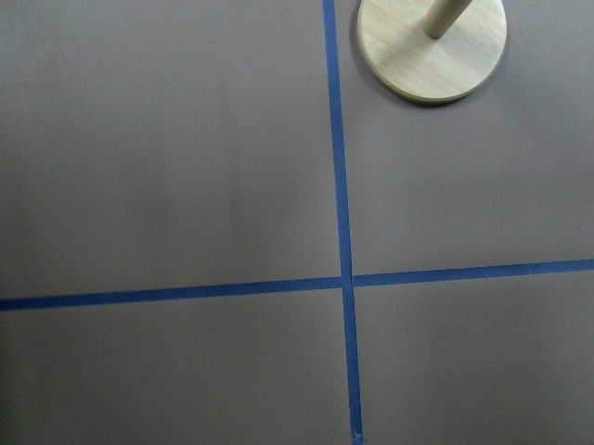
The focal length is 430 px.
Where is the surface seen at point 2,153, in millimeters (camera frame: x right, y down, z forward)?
(-246, -60, 358)

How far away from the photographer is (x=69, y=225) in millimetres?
360

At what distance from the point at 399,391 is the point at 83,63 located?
1.264 feet

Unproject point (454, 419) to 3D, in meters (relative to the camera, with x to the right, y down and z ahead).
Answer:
(0.135, 0.168, 0.371)

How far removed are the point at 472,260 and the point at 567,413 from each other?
159 millimetres

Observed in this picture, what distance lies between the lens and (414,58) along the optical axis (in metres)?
0.36

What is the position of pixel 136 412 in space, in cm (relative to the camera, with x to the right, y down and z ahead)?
(-13.5, 15.7, 36.2)

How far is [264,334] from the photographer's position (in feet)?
1.20

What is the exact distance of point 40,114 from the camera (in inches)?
14.14

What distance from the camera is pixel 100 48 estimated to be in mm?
361

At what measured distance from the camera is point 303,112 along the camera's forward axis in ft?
1.20

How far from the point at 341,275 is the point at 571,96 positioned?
254 mm

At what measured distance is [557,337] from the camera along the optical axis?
374 mm

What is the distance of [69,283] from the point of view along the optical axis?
1.181 feet

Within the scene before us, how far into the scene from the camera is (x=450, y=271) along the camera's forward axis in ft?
1.22

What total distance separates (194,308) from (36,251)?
13.9cm

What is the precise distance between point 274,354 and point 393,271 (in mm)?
124

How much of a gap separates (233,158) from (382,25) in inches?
6.57
